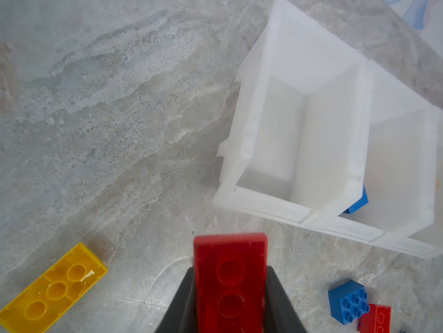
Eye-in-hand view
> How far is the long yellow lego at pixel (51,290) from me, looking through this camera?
~14.6cm
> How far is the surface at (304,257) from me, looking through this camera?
~24.1cm
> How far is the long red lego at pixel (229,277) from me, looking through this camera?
~7.3cm
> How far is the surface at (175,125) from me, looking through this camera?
~20.7cm
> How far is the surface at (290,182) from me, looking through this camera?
~24.3cm
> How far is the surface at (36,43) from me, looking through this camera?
~17.7cm
